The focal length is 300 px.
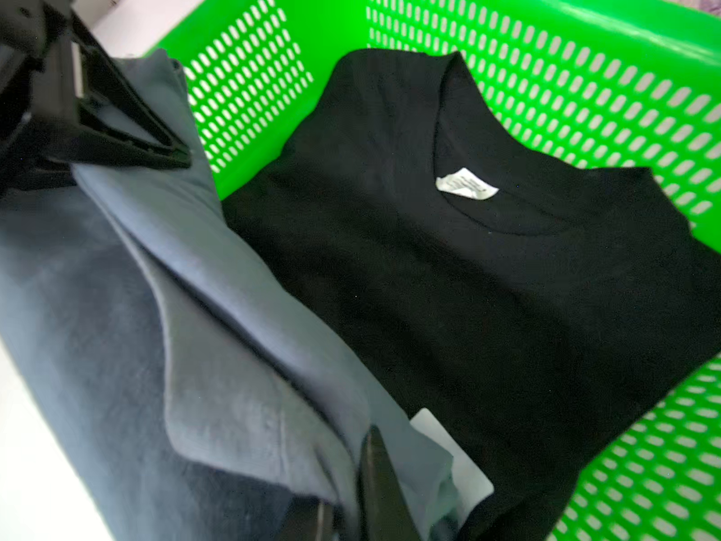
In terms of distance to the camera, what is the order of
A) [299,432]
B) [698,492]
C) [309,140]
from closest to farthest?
[299,432] < [698,492] < [309,140]

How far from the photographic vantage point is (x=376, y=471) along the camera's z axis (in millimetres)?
75

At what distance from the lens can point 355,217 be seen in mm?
228

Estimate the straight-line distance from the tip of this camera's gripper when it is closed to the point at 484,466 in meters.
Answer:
0.110

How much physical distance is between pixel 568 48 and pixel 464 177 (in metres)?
0.081

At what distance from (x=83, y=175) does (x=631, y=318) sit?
0.269 m

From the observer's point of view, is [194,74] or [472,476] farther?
[194,74]

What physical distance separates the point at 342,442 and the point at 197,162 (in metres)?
0.172

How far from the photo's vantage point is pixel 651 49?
0.151m

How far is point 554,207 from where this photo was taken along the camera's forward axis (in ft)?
0.637

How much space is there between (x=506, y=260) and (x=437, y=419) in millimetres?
99

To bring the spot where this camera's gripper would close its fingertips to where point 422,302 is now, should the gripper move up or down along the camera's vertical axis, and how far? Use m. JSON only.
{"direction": "up", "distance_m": 0.031}

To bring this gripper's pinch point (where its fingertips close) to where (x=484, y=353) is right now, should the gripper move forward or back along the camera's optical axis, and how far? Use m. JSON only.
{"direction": "forward", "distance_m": 0.089}

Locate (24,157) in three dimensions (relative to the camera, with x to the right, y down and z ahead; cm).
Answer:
(-12.7, -4.0, 10.6)

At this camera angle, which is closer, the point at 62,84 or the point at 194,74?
the point at 62,84

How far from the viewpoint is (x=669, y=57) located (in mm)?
148

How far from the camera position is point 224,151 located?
0.252 m

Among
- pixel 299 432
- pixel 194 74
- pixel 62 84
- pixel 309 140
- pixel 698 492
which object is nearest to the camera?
pixel 299 432

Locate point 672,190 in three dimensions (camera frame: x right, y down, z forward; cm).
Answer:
(17.3, -4.2, 18.0)

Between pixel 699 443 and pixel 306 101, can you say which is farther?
pixel 306 101

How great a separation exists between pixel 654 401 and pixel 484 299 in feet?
0.291

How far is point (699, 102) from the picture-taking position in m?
0.151

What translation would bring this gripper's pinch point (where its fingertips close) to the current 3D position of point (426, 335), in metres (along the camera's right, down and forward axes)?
(0.046, -0.013, 0.096)

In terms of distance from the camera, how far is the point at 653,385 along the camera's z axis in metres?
0.162

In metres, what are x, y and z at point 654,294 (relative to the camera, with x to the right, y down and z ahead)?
(0.154, 0.012, 0.170)

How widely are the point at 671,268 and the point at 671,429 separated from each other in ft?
0.251

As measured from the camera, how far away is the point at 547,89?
199 mm
